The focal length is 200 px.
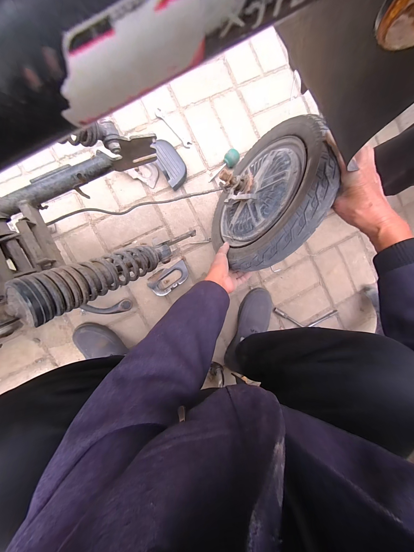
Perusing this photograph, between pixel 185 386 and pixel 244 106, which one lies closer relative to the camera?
pixel 185 386

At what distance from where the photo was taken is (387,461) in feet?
0.556

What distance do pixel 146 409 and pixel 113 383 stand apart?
0.056 m

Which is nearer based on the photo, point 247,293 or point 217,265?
point 217,265

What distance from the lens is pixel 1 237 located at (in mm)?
349

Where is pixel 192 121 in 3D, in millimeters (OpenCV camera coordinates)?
(-46, -495, 640)

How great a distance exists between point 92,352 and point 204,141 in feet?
2.430

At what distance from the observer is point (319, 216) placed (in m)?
0.344

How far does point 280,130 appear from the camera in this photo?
1.523ft

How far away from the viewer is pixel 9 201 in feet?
1.141

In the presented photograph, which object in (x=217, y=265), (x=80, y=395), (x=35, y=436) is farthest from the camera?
(x=217, y=265)

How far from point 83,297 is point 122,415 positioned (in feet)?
0.420

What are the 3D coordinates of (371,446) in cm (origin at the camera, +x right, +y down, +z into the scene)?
(15.7, 16.2, 19.1)

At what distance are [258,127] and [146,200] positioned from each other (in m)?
0.440

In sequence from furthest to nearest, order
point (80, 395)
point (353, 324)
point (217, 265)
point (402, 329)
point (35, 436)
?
1. point (353, 324)
2. point (217, 265)
3. point (402, 329)
4. point (80, 395)
5. point (35, 436)

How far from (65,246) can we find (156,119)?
1.584 feet

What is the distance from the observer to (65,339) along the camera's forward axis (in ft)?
2.077

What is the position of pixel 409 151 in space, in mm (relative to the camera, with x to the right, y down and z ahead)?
(431, -266, 426)

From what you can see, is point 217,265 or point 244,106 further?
point 244,106

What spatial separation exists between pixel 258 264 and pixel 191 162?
430 millimetres

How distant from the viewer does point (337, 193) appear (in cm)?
34.4

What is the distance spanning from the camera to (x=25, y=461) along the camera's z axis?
0.186m

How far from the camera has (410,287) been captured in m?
0.278
